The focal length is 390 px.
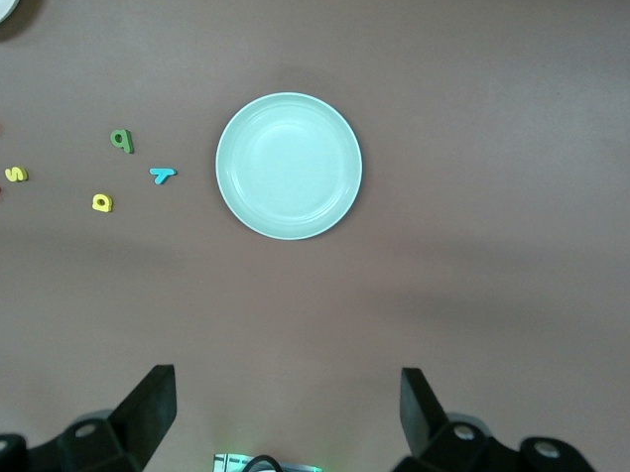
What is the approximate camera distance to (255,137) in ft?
1.74

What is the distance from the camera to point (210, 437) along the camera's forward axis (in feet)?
2.19

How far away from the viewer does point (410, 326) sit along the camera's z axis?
60.0 cm

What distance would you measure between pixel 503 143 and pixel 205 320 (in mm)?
516

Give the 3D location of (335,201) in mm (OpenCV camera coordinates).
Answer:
(30, -49, 546)

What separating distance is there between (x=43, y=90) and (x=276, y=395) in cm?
57.5

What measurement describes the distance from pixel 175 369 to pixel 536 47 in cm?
71.6

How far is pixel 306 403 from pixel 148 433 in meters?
0.56

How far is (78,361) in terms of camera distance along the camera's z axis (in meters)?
0.64

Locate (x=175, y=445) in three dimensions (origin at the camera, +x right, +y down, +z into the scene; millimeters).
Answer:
(-247, 371, 673)

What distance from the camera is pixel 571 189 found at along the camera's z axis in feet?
1.77

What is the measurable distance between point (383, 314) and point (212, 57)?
1.462ft

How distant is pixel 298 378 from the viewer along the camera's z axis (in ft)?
2.07

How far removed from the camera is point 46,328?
24.58 inches

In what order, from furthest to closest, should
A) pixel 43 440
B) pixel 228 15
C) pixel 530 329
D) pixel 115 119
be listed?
pixel 43 440
pixel 530 329
pixel 115 119
pixel 228 15

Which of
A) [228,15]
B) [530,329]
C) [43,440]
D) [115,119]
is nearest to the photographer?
[228,15]

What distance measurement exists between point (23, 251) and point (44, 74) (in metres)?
0.27

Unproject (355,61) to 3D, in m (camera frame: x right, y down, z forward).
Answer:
(0.054, -0.232, 0.509)

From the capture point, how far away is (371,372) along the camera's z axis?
622 millimetres

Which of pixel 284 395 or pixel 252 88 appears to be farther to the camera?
pixel 284 395

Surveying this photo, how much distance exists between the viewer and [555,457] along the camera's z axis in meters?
0.09

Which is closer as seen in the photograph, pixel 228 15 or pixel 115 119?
pixel 228 15

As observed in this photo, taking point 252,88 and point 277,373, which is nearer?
point 252,88
